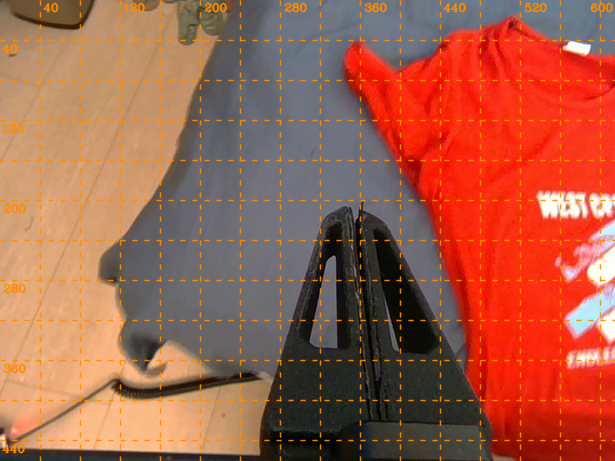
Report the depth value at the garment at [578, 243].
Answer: 41.5 centimetres
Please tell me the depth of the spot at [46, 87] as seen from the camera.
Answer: 93.8 centimetres
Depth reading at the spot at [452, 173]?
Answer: 39.8 centimetres
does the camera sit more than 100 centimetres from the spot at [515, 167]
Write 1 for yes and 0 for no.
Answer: 0
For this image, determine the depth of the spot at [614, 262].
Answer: 41.8 centimetres
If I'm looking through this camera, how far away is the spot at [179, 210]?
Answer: 37.1 centimetres
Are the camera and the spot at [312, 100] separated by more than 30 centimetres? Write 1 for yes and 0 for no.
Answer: 1
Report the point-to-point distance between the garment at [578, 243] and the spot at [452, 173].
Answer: 15.5 centimetres
